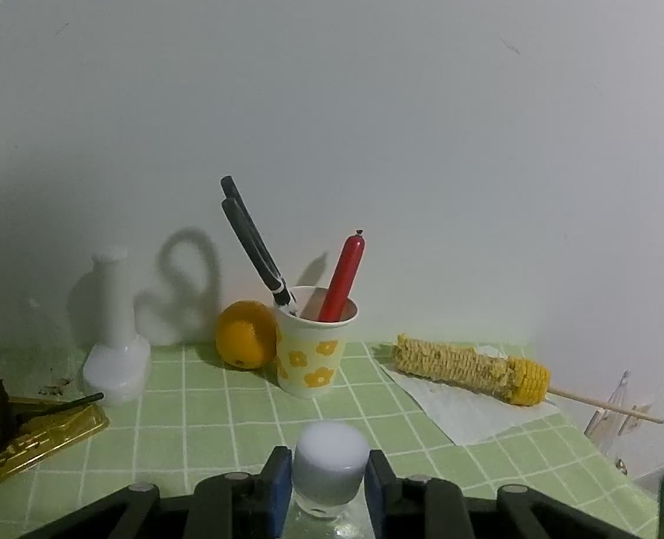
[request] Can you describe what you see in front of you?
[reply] I see a green checked surface against a plain pale wall, with a flower-patterned cup holding a red stick-shaped item and dark pen-like items. An orange sits beside the cup, a partly eaten corn cob on a stick lies on a white napkin to the right, and a white bottle-like object and a shiny gold item are on the left. A white-capped container is between my gripper's fingers.
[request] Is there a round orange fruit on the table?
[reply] Yes, there is a round orange fruit next to the paper cup.
[request] The cap located at column 330, row 460 is less than 20cm from camera, true?
[reply] yes
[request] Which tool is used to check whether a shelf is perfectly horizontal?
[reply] A spirit level
[request] What distance separates the surface at column 540, row 248 from the camera, in centimetres? Number only.
[reply] 49.8
[request] Between the cap located at column 330, row 460 and the table located at column 212, row 433, what's the distance, in centimetres? Number only.
[reply] 21.5
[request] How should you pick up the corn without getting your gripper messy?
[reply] Grip it by the bare part of the wooden stick and lift it slowly, keeping it steady.
